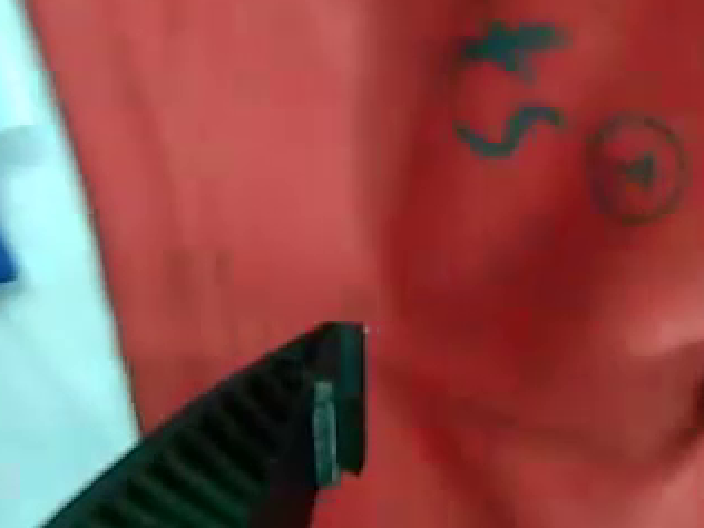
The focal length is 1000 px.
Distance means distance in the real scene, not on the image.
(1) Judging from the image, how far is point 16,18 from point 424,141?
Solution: approx. 6.2 centimeters
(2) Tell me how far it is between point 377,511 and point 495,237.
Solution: approx. 4.5 centimeters
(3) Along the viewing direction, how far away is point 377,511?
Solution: approx. 15.2 centimeters
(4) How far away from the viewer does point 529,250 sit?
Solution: approx. 13.6 centimeters
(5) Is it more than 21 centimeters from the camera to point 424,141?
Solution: no
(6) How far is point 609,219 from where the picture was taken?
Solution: approx. 12.9 centimeters
